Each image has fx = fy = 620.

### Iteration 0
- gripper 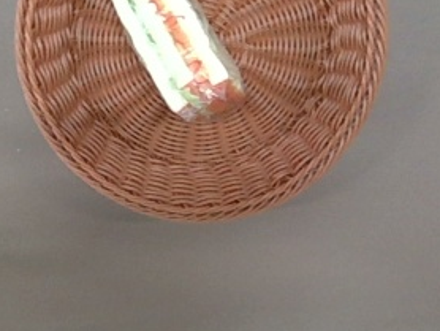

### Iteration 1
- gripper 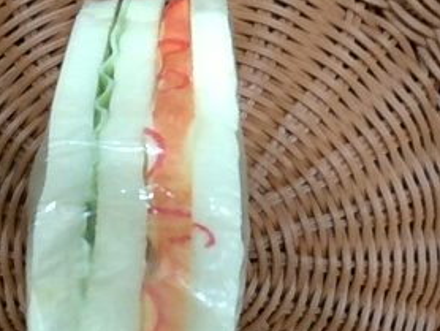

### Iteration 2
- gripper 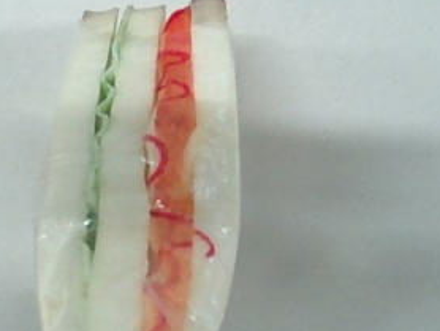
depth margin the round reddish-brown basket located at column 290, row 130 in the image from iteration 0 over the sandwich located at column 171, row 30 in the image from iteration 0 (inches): 4.3
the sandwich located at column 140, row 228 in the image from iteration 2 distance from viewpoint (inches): 5.8
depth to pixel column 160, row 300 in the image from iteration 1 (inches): 5.3
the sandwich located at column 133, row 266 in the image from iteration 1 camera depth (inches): 5.4
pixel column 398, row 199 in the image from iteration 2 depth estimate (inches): 10.8
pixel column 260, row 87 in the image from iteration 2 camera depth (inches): 10.2
